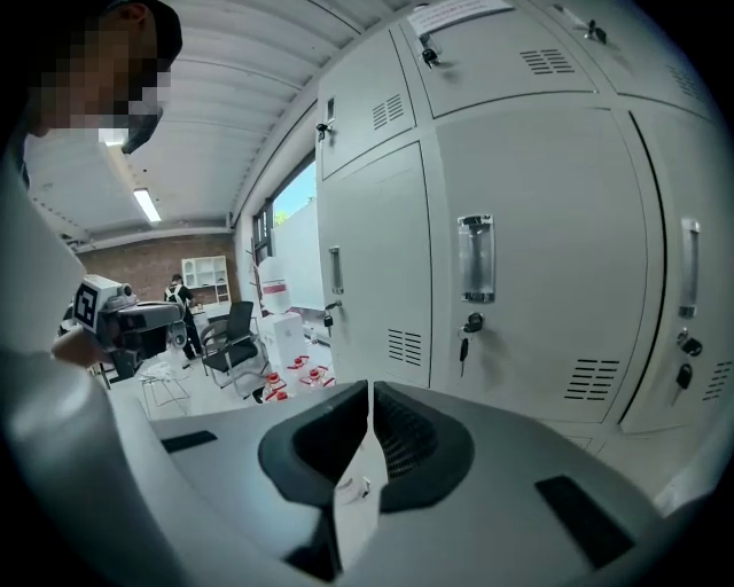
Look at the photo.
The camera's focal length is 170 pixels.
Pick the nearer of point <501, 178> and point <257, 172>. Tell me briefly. For point <501, 178> versus point <257, 172>, closer to the camera is point <501, 178>.
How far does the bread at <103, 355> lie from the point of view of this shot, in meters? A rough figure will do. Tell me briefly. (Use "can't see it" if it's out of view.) can't see it
